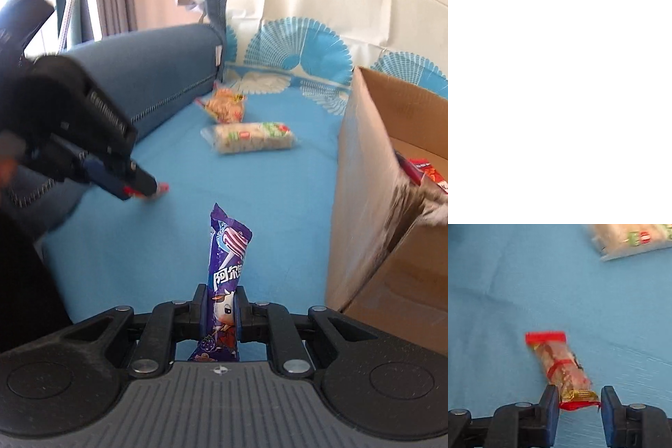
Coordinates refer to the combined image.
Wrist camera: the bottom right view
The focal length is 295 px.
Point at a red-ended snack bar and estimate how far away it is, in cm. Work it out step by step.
Location: (564, 370)
Endpoints: (546, 377), (577, 361)
Size in pixels = √((577 - 546)² + (377 - 361)²) = 35 px
True size ≈ 2.0 cm
Distance from the camera = focal length × true size / size in pixels = 295 × 2.0 / 35 = 16.9 cm
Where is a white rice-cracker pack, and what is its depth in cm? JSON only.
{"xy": [635, 232], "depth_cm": 25.6}
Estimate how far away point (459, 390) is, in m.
0.17
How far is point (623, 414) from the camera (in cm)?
10.6
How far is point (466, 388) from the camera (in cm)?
17.3
